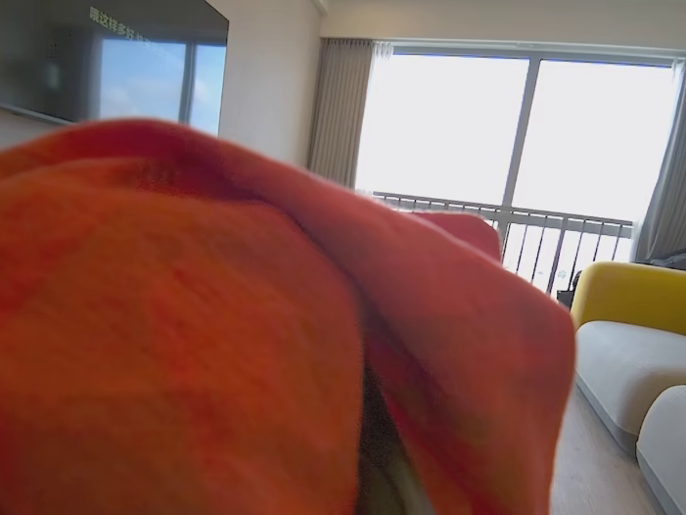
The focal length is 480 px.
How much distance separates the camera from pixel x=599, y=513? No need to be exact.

approximately 4 ft

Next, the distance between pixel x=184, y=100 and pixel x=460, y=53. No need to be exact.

approximately 8 ft

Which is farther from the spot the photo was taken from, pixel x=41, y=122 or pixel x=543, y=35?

pixel x=543, y=35

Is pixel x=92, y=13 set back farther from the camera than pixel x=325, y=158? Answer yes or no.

no

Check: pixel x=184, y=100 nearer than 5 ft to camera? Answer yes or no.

no

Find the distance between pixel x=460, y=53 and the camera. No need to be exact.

approximately 12 ft

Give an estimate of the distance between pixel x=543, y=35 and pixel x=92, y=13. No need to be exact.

approximately 9 ft

